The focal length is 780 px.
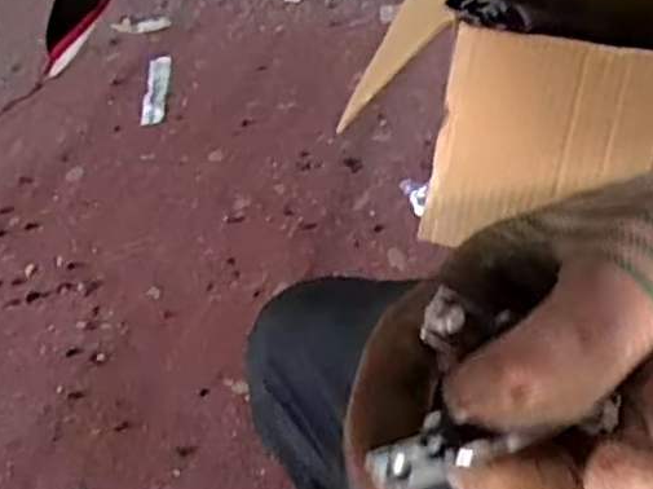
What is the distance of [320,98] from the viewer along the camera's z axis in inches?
60.05

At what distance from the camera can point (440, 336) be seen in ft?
0.69

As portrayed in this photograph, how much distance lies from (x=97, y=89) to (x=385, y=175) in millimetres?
605

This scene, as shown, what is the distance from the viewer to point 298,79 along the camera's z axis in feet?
5.17

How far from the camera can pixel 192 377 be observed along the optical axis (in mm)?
1066

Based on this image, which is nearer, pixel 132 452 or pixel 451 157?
pixel 451 157

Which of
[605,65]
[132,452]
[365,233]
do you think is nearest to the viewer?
[605,65]

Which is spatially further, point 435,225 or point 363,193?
point 363,193

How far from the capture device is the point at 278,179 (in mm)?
1357

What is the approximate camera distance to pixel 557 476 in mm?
178

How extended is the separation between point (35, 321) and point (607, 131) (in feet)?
2.94

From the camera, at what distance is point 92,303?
117.2 centimetres

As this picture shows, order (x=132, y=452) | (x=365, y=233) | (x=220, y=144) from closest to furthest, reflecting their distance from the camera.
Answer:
(x=132, y=452), (x=365, y=233), (x=220, y=144)

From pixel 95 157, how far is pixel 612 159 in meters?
1.09

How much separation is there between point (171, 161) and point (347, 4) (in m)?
0.63

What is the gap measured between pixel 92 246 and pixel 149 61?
542mm

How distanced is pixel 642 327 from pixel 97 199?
1245 mm

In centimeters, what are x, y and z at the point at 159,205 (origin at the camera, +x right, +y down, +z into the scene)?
(-27.9, -6.6, 131.9)

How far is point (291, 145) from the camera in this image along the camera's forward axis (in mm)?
1418

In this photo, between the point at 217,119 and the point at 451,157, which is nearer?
the point at 451,157

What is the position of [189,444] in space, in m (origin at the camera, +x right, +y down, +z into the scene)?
(-0.176, 0.257, 0.998)

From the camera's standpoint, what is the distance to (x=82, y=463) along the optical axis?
3.211ft

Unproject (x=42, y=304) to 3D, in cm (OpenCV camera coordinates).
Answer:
(-42.6, 9.0, 117.2)
